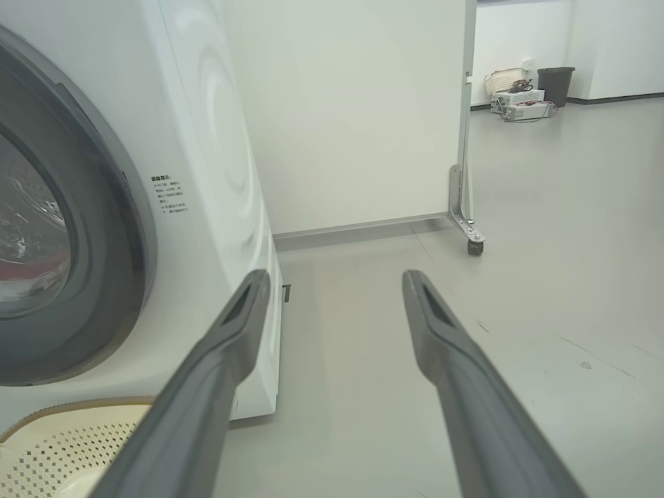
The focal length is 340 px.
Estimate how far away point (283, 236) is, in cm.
103.8
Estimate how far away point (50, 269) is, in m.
0.434
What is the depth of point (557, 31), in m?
2.455
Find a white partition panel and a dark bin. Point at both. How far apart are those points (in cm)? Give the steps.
White partition panel: pixel (358, 104), depth ≈ 85.2 cm
Dark bin: pixel (555, 77), depth ≈ 232.2 cm
Difference across the image ≈ 181.4 cm
Depth difference = 232.2 - 85.2 = 147.0 cm
Straight-line distance = √(difference across the image² + depth difference²) = √(181.4² + 147.0²) = 233.5 cm
